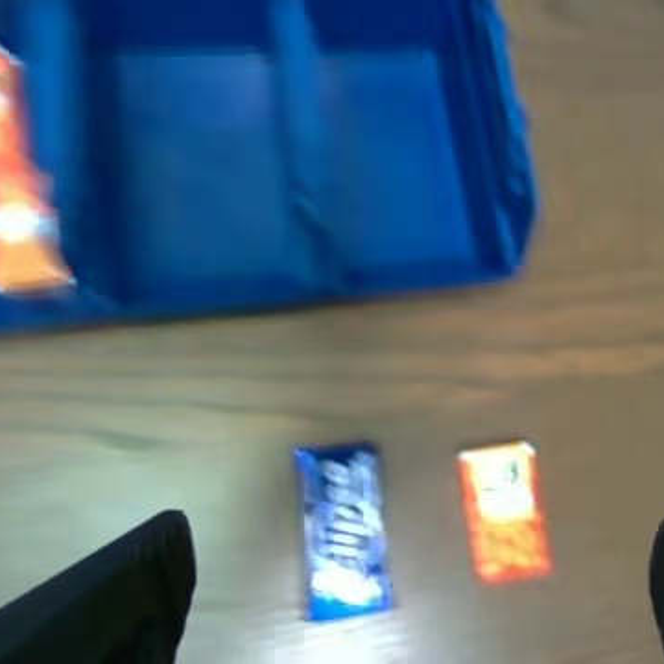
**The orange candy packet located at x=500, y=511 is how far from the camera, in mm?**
approx. 284 millimetres

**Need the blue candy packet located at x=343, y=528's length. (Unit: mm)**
approx. 75 millimetres

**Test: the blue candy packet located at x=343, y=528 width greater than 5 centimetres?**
no

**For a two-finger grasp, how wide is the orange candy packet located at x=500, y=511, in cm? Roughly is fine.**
approx. 4 centimetres

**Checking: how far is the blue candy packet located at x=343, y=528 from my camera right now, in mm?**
approx. 261 millimetres

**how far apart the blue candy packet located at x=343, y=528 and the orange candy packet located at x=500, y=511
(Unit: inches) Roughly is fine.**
approx. 3 inches

